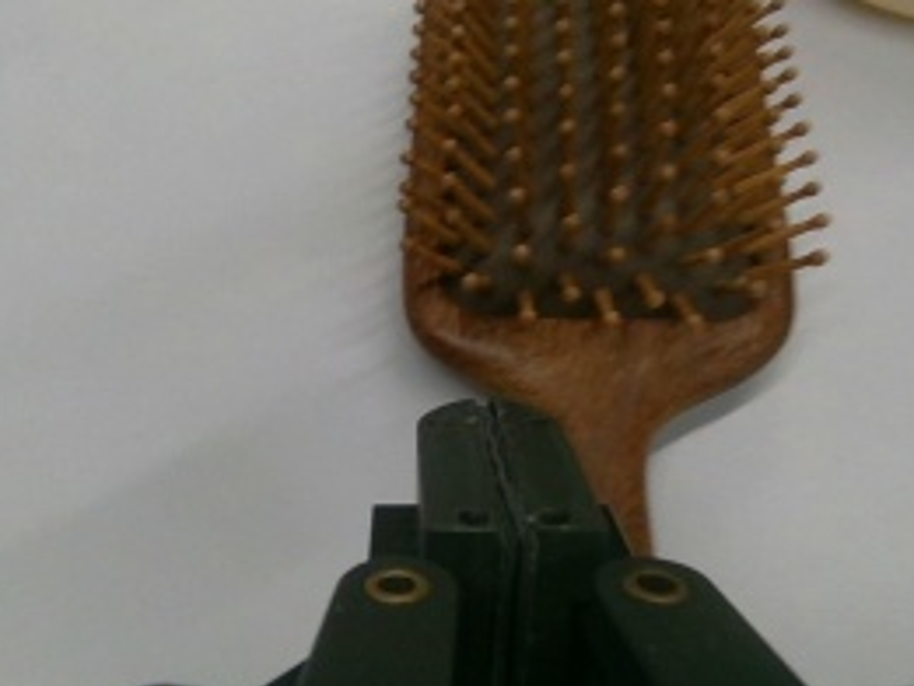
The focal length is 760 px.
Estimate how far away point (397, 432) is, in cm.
16.5
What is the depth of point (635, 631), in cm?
6.7
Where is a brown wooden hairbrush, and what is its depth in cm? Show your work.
Position in the image: (600, 264)
Endpoints: (407, 276), (793, 276)
Span in the image = 793 - 407 = 386 px
True span ~ 7.7 cm
Depth = focal length * true span / span in the image = 760 * 7.7 / 386 = 15.2 cm
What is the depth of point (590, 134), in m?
0.16
